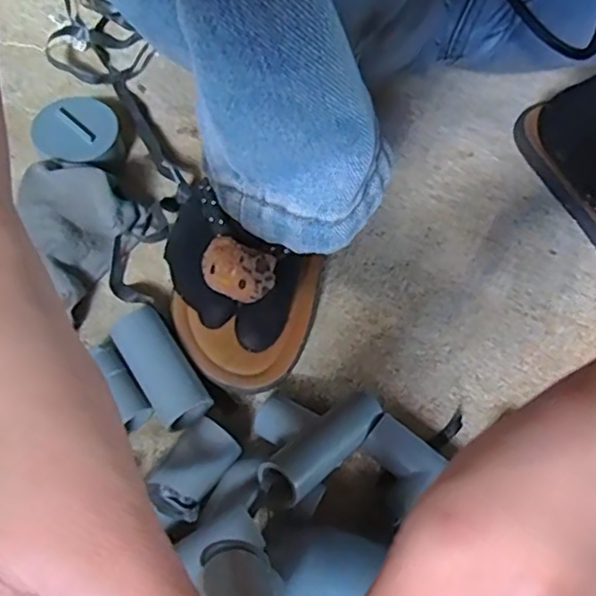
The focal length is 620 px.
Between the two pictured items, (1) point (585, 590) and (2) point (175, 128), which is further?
(2) point (175, 128)

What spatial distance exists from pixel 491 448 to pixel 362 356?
29.9 centimetres

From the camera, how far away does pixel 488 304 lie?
456mm

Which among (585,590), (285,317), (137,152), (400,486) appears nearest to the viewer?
(585,590)

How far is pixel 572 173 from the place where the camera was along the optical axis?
1.551ft

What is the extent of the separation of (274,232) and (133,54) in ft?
1.26

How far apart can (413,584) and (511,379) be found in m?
0.34

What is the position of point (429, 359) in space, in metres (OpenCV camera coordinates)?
(0.092, 0.043, 0.431)

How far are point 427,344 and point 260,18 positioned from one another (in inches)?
12.59

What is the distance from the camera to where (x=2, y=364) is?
10.9 centimetres

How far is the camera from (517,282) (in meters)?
0.47

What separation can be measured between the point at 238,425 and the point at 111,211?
6.59 inches

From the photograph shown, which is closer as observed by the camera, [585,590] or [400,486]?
[585,590]

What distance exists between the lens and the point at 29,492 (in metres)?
0.10

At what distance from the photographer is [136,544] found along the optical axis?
0.11m

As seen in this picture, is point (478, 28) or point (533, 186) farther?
point (533, 186)

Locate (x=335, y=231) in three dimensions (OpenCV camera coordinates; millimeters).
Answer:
(14, -24, 226)

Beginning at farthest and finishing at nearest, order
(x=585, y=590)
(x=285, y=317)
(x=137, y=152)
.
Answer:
(x=137, y=152) > (x=285, y=317) > (x=585, y=590)

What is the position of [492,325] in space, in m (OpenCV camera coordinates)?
(0.141, 0.020, 0.448)

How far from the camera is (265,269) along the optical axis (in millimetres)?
374

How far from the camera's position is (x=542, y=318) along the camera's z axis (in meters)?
0.45

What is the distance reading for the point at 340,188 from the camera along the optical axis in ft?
0.70

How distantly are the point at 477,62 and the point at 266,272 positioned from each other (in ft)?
0.78
